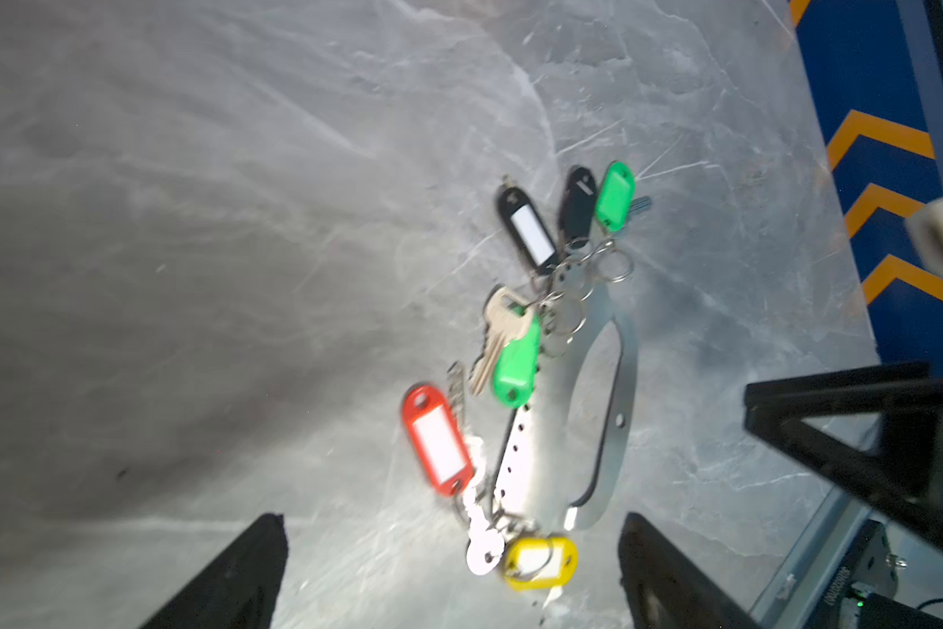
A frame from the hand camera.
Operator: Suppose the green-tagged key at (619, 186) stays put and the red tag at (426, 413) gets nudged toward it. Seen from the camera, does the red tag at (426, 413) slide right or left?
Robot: right
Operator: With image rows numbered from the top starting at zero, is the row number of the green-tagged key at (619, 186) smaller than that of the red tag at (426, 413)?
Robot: yes
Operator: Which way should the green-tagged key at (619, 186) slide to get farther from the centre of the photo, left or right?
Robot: right
